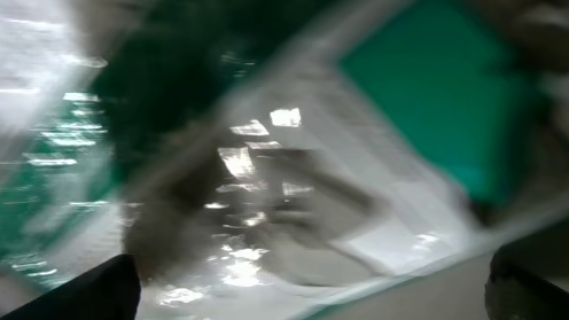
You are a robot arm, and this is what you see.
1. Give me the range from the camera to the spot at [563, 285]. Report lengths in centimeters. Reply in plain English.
The spot at [563, 285] has a depth from the camera of 9.3 cm.
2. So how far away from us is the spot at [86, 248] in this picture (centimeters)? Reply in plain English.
The distance from the camera to the spot at [86, 248] is 10.7 cm.
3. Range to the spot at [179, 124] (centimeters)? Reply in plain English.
Relative to the camera, the spot at [179, 124] sits at a depth of 7.4 cm.
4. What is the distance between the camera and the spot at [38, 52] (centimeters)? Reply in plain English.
The distance between the lens and the spot at [38, 52] is 7.0 cm.
